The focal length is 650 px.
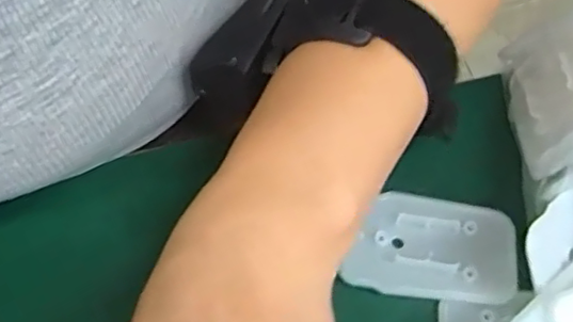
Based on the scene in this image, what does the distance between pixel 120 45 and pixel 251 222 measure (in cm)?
7.0

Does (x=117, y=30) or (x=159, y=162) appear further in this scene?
(x=159, y=162)

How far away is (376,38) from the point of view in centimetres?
23.4

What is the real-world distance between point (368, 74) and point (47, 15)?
0.113 m

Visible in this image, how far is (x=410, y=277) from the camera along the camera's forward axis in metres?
0.256

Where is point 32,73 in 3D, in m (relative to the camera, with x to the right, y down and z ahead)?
(-0.065, -0.023, 0.166)

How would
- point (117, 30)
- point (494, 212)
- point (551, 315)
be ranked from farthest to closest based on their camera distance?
1. point (494, 212)
2. point (551, 315)
3. point (117, 30)

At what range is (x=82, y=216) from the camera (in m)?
0.278

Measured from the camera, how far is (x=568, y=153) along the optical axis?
9.51 inches

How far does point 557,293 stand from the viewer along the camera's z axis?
0.738 feet

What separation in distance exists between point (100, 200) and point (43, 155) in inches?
4.03

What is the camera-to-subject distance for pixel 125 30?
0.592 ft

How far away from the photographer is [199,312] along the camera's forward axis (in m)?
0.195

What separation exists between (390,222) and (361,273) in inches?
1.07

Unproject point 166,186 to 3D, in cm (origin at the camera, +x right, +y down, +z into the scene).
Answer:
(-5.2, 1.1, 28.3)

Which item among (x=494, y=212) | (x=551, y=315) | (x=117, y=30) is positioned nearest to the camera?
(x=117, y=30)

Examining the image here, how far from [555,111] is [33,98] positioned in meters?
0.196

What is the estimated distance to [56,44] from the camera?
0.167m

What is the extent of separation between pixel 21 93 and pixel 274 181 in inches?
3.42

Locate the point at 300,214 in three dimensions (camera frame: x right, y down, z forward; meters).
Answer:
(0.004, 0.018, 0.214)

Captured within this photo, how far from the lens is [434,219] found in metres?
0.270

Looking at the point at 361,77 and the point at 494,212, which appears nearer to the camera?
the point at 361,77
